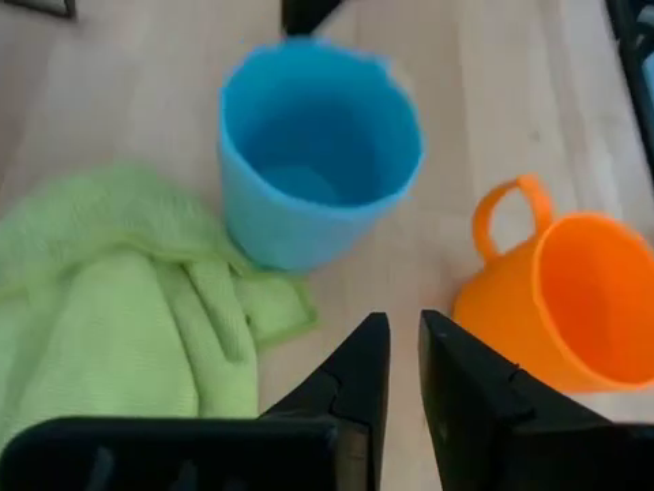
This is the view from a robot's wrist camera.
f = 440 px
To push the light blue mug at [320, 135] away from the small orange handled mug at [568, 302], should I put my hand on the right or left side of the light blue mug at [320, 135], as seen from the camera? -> Right
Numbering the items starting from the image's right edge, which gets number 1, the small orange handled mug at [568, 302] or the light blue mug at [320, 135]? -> The small orange handled mug
